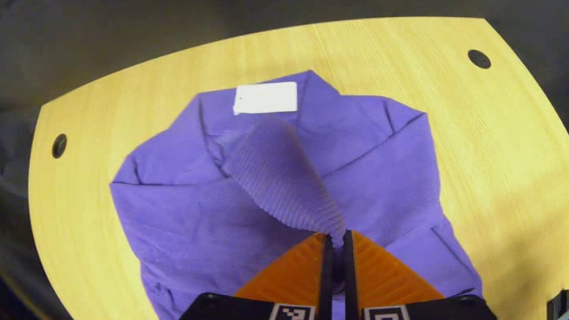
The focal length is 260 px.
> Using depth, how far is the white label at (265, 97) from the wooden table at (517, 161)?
Approx. 42.6 centimeters
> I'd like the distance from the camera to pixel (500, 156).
Approx. 30.0 centimeters
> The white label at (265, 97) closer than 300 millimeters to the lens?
No
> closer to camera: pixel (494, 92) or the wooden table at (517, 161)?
The wooden table at (517, 161)
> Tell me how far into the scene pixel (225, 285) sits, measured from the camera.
Approx. 28.0 centimeters
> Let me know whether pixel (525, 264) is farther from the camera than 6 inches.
Yes
